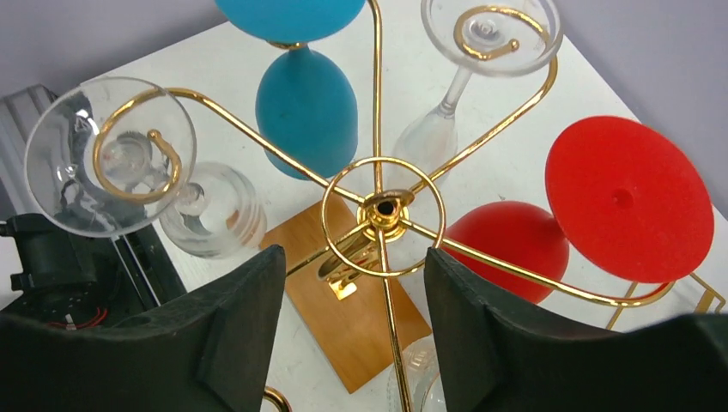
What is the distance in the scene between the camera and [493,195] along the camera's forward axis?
526 millimetres

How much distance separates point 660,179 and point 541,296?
0.345 feet

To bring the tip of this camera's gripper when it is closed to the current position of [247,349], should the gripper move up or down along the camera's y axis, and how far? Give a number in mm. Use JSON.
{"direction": "down", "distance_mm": 20}

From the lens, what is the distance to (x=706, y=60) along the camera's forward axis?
1.582ft

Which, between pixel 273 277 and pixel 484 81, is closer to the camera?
pixel 273 277

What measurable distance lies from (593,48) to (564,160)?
588 millimetres

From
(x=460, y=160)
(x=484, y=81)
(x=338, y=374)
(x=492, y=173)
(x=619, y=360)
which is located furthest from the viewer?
(x=484, y=81)

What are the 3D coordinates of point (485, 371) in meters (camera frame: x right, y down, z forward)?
(0.026, 0.035, 0.078)

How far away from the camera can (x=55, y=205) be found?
0.148m

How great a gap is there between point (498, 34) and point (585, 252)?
11.1 centimetres

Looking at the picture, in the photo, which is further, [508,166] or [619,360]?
[508,166]

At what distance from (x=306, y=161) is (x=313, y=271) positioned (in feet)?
0.691

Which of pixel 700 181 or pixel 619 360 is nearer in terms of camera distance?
pixel 619 360

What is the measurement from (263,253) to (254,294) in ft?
0.090

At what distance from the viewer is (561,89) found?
1.931 ft

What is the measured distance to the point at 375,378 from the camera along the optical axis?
17.45 inches

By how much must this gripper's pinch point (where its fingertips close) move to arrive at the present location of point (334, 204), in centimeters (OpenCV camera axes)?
(-3.2, -1.9, 33.6)

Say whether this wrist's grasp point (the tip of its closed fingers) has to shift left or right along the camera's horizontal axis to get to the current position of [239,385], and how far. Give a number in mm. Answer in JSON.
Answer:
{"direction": "left", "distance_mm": 27}

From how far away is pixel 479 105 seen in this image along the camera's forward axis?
0.566 meters

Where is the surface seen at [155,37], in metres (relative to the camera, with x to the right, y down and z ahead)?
(-0.299, -0.244, 0.536)

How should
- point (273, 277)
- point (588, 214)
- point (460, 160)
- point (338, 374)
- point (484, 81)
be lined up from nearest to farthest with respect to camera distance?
point (273, 277) < point (588, 214) < point (460, 160) < point (338, 374) < point (484, 81)

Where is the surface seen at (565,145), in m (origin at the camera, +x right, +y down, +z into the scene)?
(0.087, -0.026, 0.159)

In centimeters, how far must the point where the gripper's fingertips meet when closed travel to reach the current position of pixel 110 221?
10.0

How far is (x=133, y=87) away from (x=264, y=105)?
103mm

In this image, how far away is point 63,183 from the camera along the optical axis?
0.150m

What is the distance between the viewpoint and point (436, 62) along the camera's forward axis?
581 millimetres

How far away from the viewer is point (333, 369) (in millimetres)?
443
